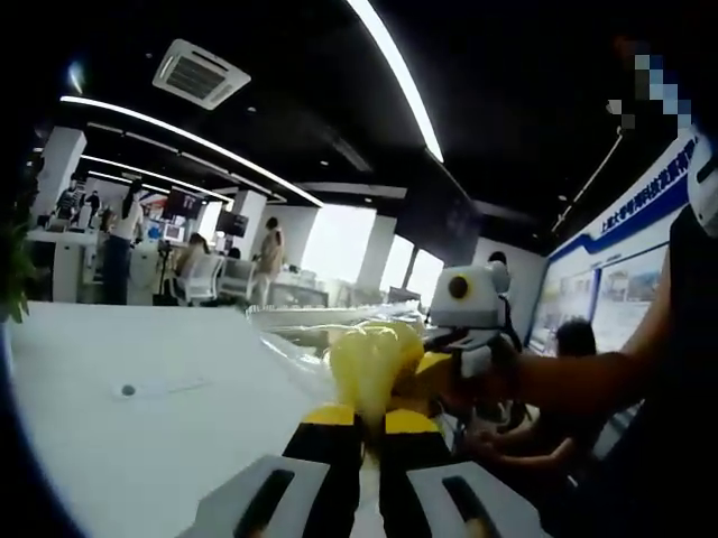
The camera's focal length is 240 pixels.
what is distance between the spot at <387, 235> and the spot at <571, 248>
I need it in m. Digits only.

3.28

What's the range from the camera to the spot at <306, 215> (m)? Digits only.

5.20

So how far away from us is the spot at <544, 324> in this picture (m)? Digits only.

2.45

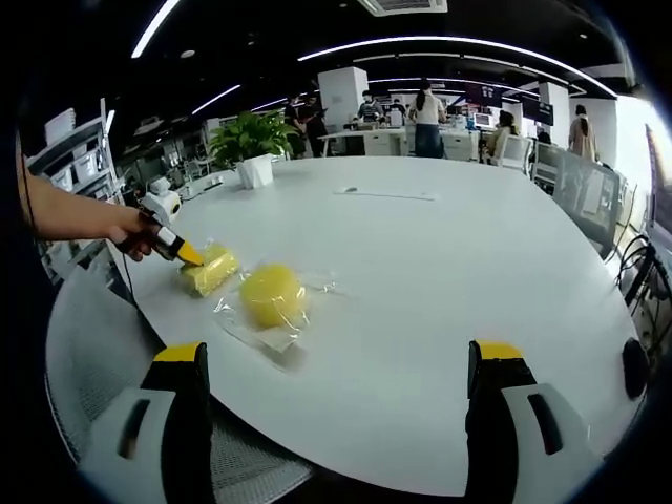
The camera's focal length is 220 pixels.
what is distance between the spot at <233, 232> and the spot at <483, 87>
I need it in m. Digits only.

3.46

What's the range from the camera to the spot at <365, 63> (m)? Digits only.

4.03

So how far away from us is the spot at <240, 191> in this picture (m)? Digits only.

0.86

